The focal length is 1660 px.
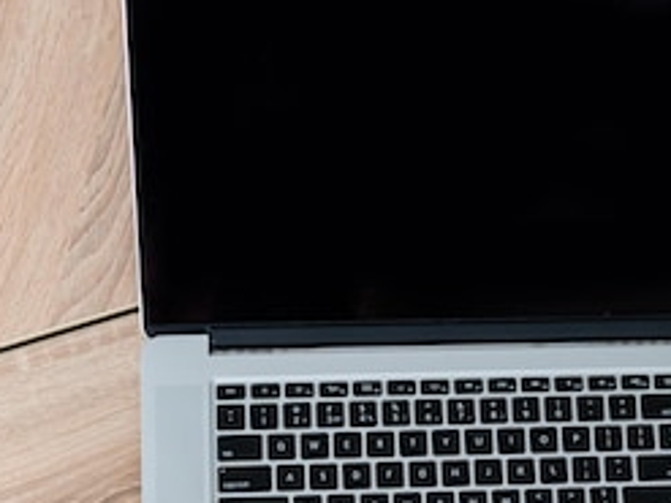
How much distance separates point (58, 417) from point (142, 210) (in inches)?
6.5

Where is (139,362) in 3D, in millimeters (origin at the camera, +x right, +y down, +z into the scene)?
(-132, 76, 1149)

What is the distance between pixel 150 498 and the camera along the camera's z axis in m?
1.11

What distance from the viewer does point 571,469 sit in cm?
110

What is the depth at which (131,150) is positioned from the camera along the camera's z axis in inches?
43.8

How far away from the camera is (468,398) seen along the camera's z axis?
1.11m

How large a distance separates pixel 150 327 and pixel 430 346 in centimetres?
19

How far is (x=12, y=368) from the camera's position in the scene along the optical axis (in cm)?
116

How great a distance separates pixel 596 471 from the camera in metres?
1.10

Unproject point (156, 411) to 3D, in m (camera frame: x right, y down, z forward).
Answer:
(-0.12, 0.11, 1.12)

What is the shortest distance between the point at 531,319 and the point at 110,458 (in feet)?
0.98

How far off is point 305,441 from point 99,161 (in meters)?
0.25

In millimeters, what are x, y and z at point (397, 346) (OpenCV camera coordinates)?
(42, 64, 1126)

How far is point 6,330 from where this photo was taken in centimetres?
117

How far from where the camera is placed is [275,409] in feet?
3.66

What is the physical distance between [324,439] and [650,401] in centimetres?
22

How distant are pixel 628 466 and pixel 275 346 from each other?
253 mm

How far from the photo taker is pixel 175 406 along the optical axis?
3.68 feet
